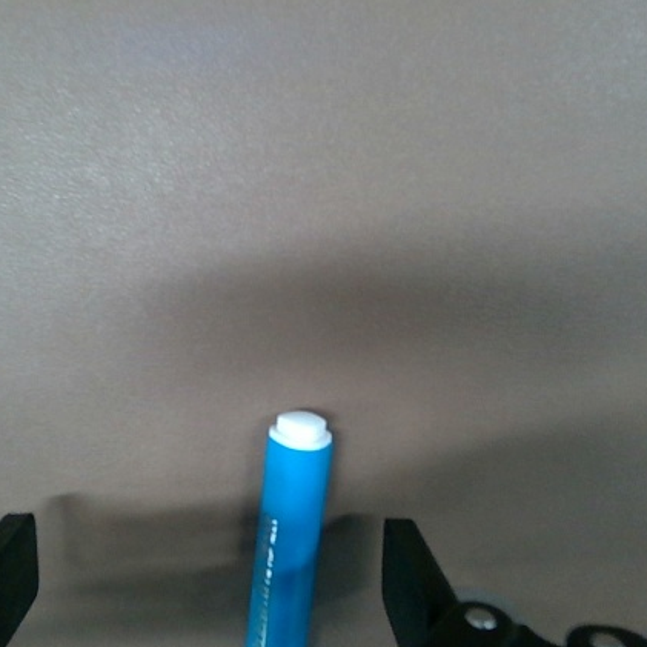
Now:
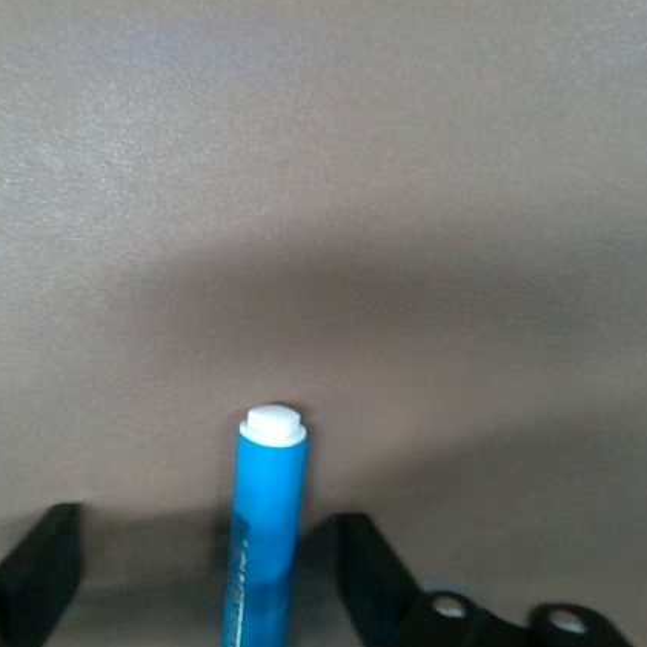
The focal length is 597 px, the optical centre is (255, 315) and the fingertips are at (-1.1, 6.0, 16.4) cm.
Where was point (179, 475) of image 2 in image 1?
[210, 474]
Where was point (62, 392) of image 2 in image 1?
[102, 395]
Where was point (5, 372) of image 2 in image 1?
[49, 376]
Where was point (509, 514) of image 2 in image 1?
[524, 516]
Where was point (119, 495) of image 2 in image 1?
[153, 492]
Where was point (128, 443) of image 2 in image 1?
[162, 444]
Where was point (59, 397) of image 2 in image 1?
[99, 399]
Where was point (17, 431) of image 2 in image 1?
[59, 430]
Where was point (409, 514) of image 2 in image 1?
[429, 515]
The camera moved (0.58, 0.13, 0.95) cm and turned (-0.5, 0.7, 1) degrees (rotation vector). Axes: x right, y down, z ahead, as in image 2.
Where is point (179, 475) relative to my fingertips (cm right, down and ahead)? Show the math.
Same point in image 1: (210, 474)
Lens distortion: small
With the camera's turn undone = (210, 474) rotated by (0.5, -0.7, -1) degrees = (206, 469)
Shift in x = 206 - 179 = 27 px
Pixels from centre = 206 - 255 = -49 px
Depth = (focal length * move right - pixels from centre * move ahead) / shift = (597 * 0.58 - (-49) * 0.95) / 27 = (346.26 - (-46.55)) / 27 = 392.81 / 27 = 14.5 cm
Right of the camera = (x - centre x) * depth / focal length = (179 - 255) * 14.5 / 597 = -1.8 cm
Down from the camera = (y - centre y) * depth / focal length = (475 - 315) * 14.5 / 597 = 3.9 cm
From the fingertips = (right, down, depth) - fingertips = (-1.8, 3.9, 14.5) - (-1.1, 6.0, 16.4) = (-0.7, -2.1, -1.9) cm
Is that point where the fingertips would close? no
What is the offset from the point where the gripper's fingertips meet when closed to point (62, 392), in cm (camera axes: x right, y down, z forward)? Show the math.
Same point in image 1: (102, 395)
Lens distortion: small
With the camera's turn undone = (102, 395) rotated by (0.5, -0.7, -1) degrees = (96, 393)
Shift in x = 96 - 62 = 34 px
Pixels from centre = 96 - 255 = -159 px
Depth = (focal length * move right - pixels from centre * move ahead) / shift = (597 * 0.58 - (-159) * 0.95) / 34 = (346.26 - (-151.05)) / 34 = 497.31 / 34 = 14.6 cm
Right of the camera = (x - centre x) * depth / focal length = (62 - 255) * 14.6 / 597 = -4.7 cm
Down from the camera = (y - centre y) * depth / focal length = (392 - 315) * 14.6 / 597 = 1.9 cm
From the fingertips = (right, down, depth) - fingertips = (-4.7, 1.9, 14.6) - (-1.1, 6.0, 16.4) = (-3.6, -4.1, -1.8) cm
Is that point where the fingertips would close? no
